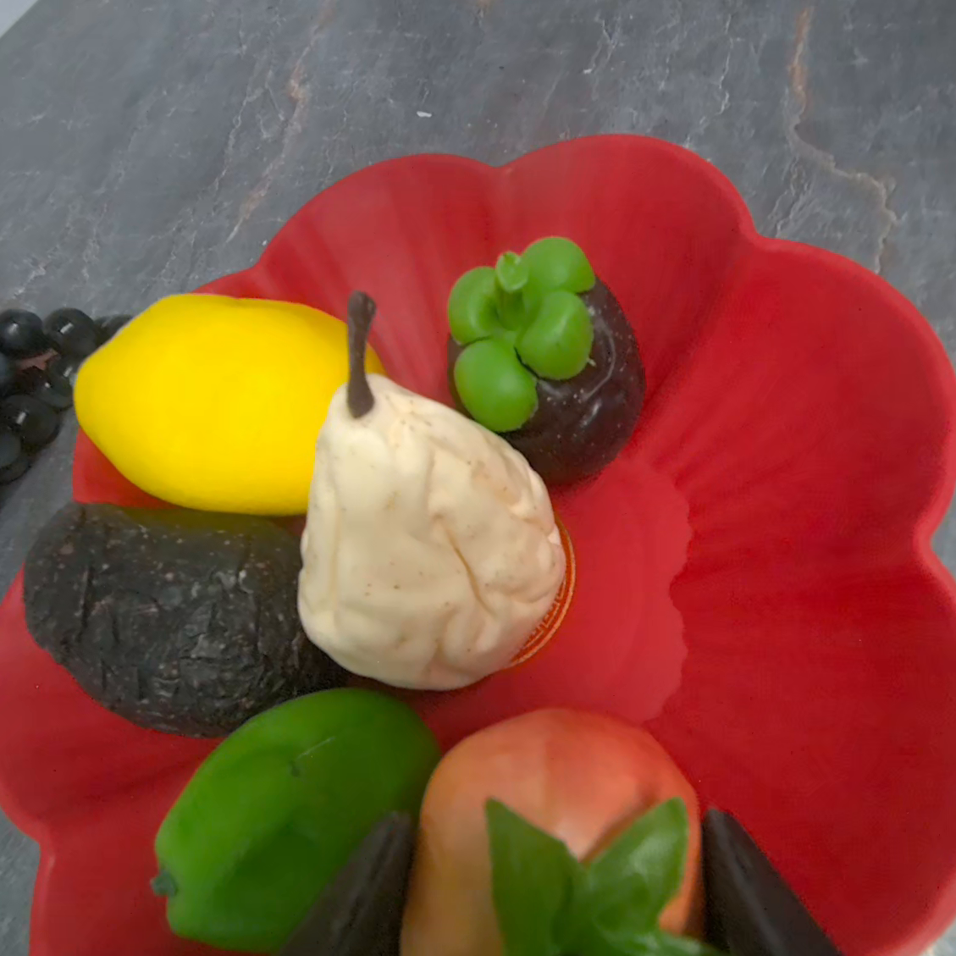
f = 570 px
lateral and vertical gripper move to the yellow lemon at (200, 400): left: 9.4cm / up: 4.5cm
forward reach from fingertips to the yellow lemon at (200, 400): 8.2cm
